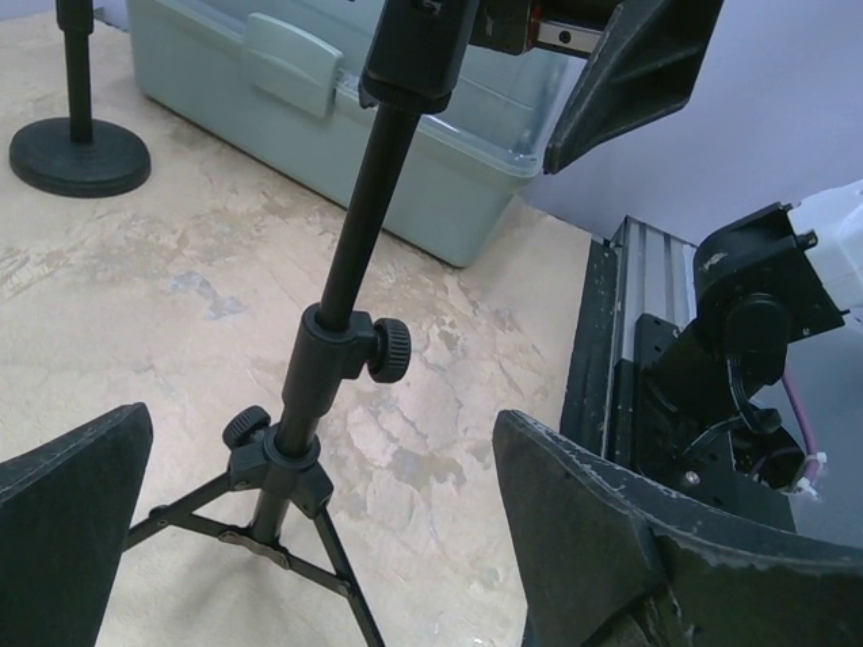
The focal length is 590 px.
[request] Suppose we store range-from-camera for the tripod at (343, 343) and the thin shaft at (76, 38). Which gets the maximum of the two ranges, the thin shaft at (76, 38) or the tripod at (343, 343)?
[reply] The thin shaft.
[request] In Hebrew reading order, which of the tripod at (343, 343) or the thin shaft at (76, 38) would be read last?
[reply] The thin shaft.
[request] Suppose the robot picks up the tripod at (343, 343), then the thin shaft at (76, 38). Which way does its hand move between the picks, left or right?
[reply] Left.
